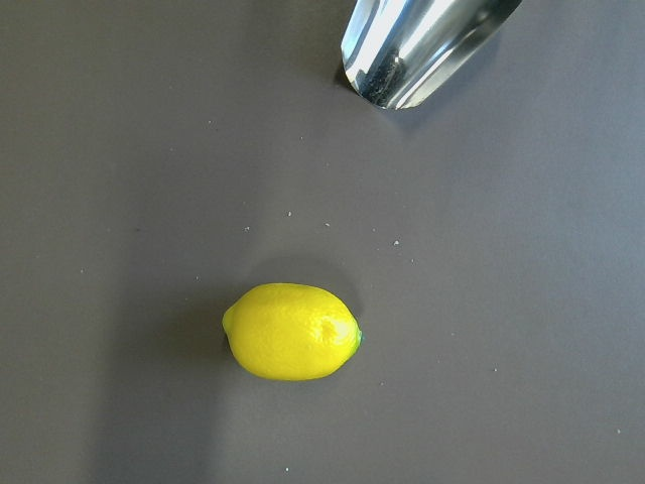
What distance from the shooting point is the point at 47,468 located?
1.137 ft

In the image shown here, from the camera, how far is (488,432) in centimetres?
35.6

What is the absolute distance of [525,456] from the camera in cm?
35.9

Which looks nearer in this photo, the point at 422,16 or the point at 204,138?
the point at 422,16

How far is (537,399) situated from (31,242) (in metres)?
0.39

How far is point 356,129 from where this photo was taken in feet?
1.11

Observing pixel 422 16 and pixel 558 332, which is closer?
pixel 422 16

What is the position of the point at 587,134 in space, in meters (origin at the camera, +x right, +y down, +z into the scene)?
(0.194, -0.078, 0.343)

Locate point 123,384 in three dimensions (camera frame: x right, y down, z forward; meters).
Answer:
(-0.148, 0.107, 0.345)

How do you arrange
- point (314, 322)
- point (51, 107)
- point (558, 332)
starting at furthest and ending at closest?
point (558, 332) > point (51, 107) > point (314, 322)

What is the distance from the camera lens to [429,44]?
0.31 metres

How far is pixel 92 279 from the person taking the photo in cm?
33.9

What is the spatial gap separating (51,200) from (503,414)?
0.37 meters

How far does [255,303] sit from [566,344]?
23.8 centimetres

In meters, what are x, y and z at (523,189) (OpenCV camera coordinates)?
(0.148, -0.038, 0.345)

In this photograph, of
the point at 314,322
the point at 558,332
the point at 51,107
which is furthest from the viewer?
the point at 558,332

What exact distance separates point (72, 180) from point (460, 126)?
28.3cm

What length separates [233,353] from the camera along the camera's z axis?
31.2 centimetres

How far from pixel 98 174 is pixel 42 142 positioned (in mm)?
45

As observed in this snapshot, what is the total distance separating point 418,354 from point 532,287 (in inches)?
3.90

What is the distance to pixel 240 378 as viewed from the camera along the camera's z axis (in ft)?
1.14

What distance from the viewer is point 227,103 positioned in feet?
1.10

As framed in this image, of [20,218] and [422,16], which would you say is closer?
[422,16]
